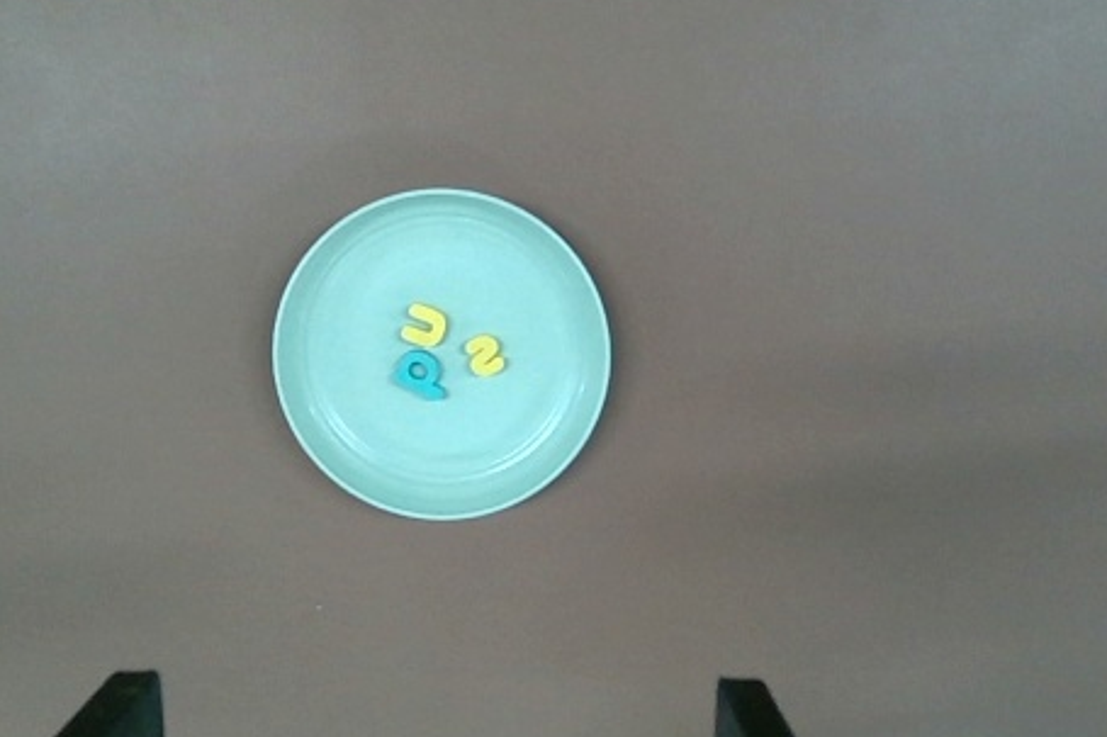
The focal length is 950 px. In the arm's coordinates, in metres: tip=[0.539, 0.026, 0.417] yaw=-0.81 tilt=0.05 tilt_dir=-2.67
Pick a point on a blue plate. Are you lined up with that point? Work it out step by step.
Blue plate: at (436, 431)
Going straight down, the gripper lands at: (493, 347)
Offset right in the picture: about -0.035 m
Offset up in the picture: about -0.053 m
Picture right, in the arm's axes = (cos(yaw), sin(yaw)) = (cos(-0.81), sin(-0.81)) = (0.689, -0.724)
Picture up, in the arm's axes = (-sin(yaw), cos(yaw)) = (0.724, 0.689)
Move = offset right * picture right + offset up * picture up = -0.035 * (0.689, -0.724) + (-0.053) * (0.724, 0.689) = (-0.062, -0.011) m
New position = tip + move = (0.539, 0.026) + (-0.062, -0.011) = (0.477, 0.015) m
Distance to move = sqrt((-0.062)^2 + (-0.011)^2) = 0.063 m
Lined up (within 0.02 m)? 0.063 >= 0.02, so no
